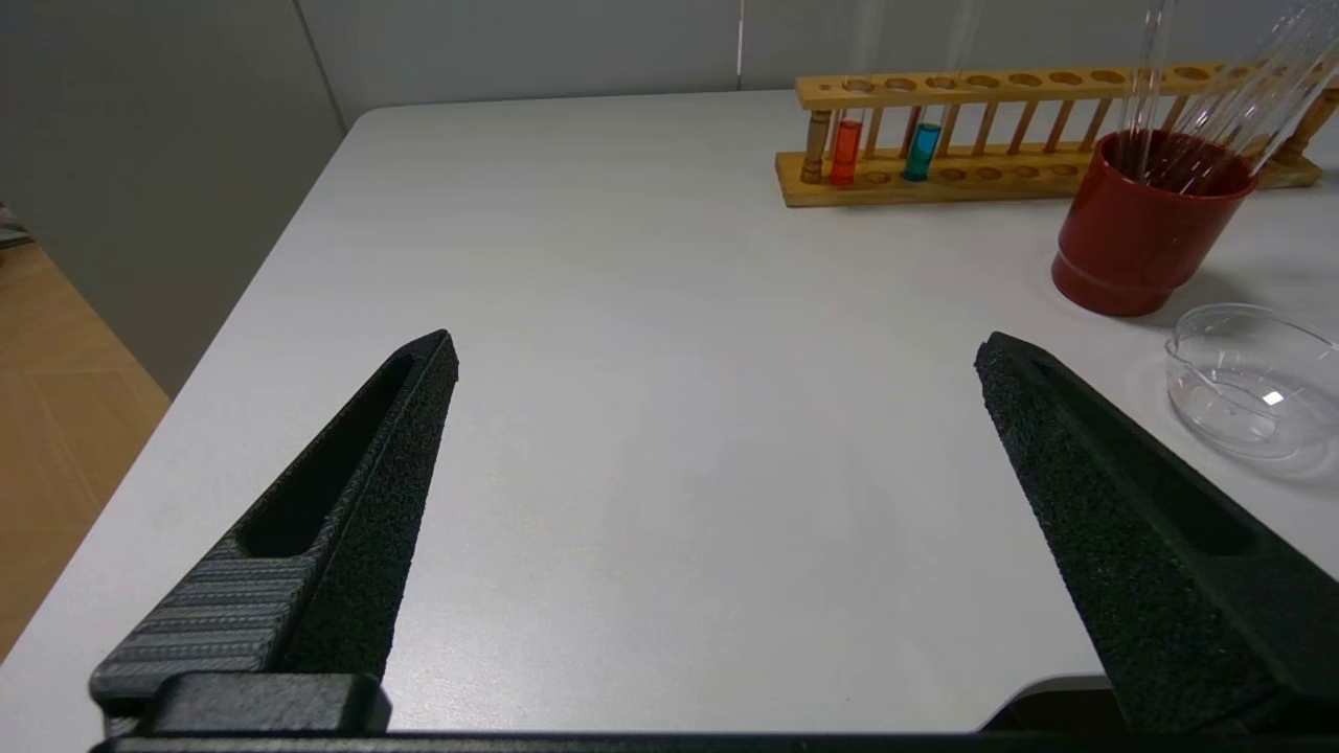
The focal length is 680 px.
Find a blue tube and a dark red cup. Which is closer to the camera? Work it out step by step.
Blue tube: at (927, 132), depth ≈ 48.5 cm
Dark red cup: at (1141, 231), depth ≈ 37.6 cm
Comparison: 37.6 < 48.5
Closer to the camera: dark red cup
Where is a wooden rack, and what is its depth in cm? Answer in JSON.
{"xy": [983, 170], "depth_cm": 51.7}
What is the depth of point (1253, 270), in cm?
44.3
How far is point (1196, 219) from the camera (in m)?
0.36
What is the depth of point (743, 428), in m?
0.37
